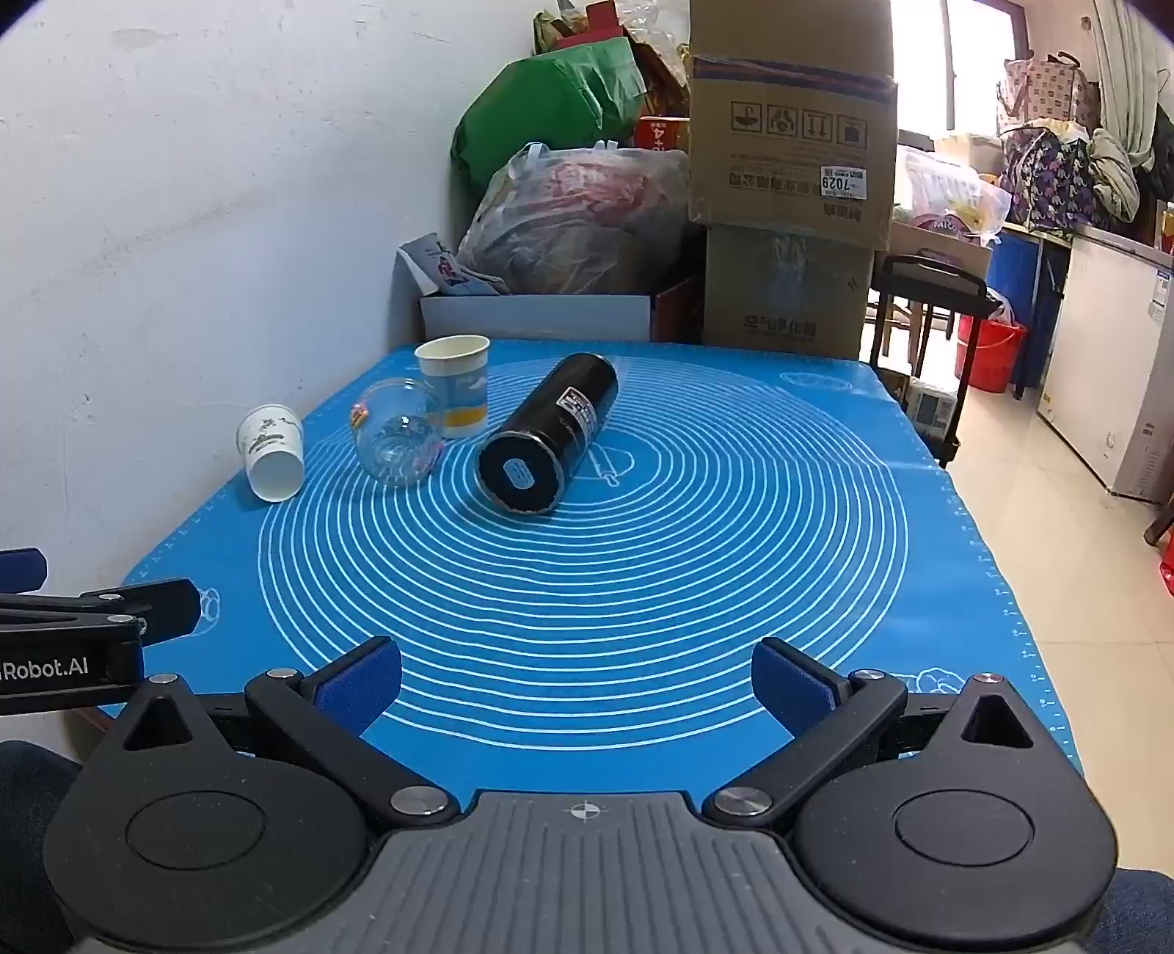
If the image were rotated 180 degrees in its own plane, which side of the black cylinder at [527, 461] would the white paper cup at [271, 435] be on, left or right? Format: JSON
Answer: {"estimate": "right"}
Taking x as the pixel column, increasing rightward, which object would argmin over x return: the white paper cup at [271, 435] or the black cylinder at [527, 461]? Format: JSON
Answer: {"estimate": "the white paper cup"}
